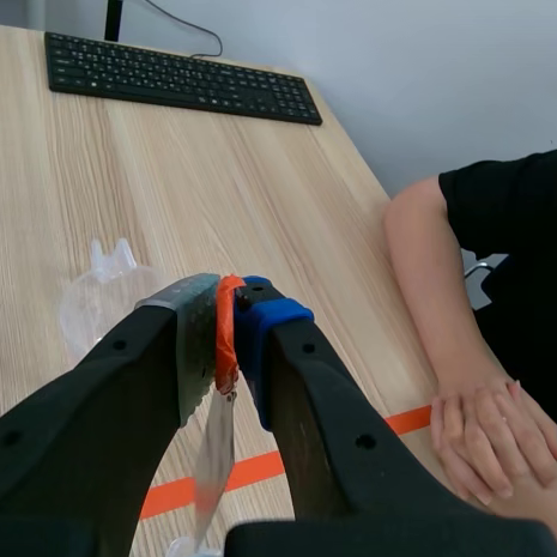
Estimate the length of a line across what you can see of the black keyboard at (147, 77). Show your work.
Physical size ≈ 40.9 cm
Endpoints: (46, 61), (315, 105)
Size in the image = √((315 - 46)² + (105 - 61)²) = 273 px
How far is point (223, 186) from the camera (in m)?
0.60
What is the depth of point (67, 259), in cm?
45.5
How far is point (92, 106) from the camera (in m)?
0.61
